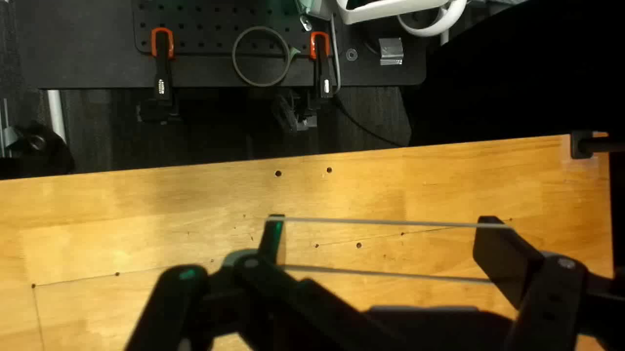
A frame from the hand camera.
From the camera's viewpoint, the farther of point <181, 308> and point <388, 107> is point <388, 107>.
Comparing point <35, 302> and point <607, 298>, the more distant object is point <35, 302>.
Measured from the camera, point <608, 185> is 0.692 metres away.
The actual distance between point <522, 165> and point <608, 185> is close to 0.200 metres.
